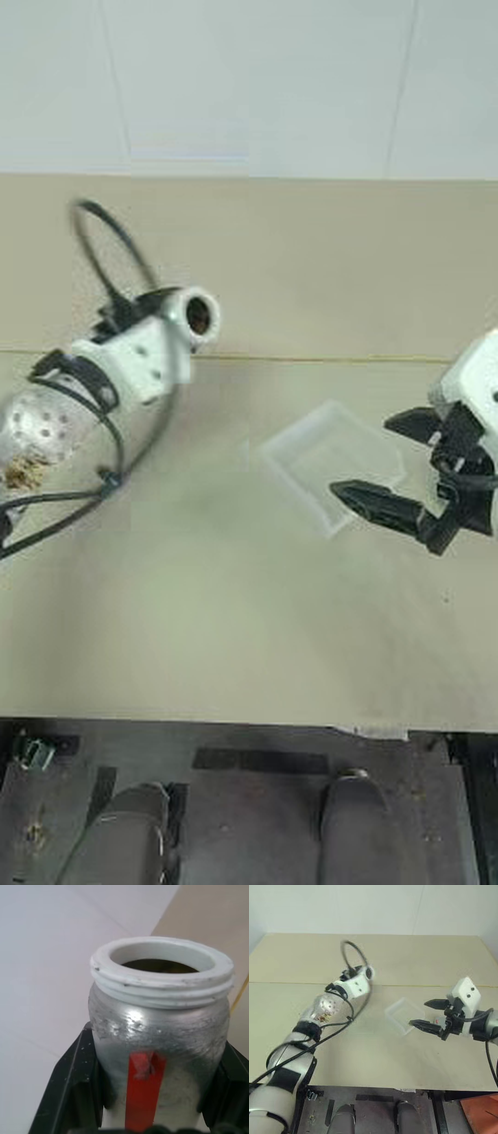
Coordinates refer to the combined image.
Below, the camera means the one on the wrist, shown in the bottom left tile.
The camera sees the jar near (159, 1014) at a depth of 5.2 cm.
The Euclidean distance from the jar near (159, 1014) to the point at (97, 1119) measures 4.1 cm.
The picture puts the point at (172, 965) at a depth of 6.9 cm.
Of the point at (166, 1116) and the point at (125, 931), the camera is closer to the point at (166, 1116).
